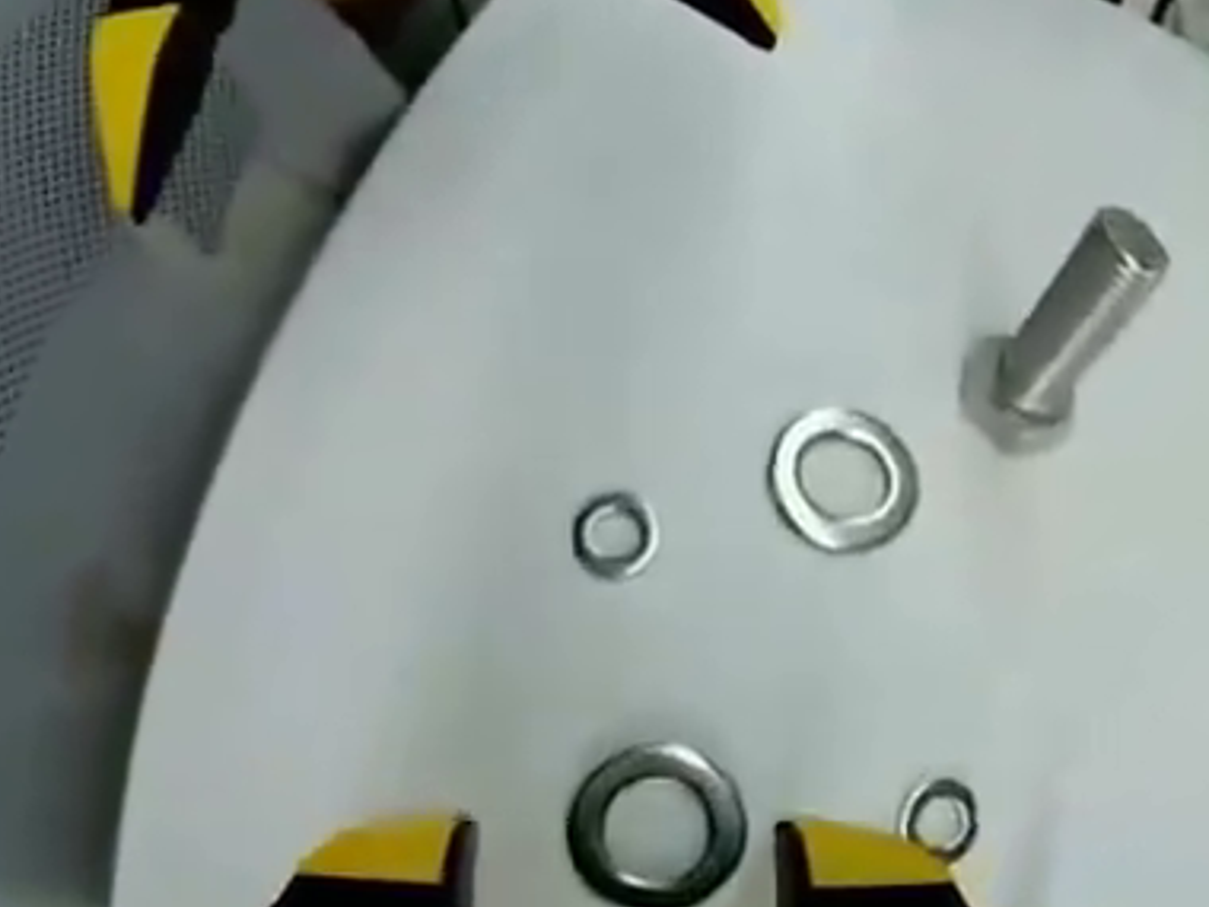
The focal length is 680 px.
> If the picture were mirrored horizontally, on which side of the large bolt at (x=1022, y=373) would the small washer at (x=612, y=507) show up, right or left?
right
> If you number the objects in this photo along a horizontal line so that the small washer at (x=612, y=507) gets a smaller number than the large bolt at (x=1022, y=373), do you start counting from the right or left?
left
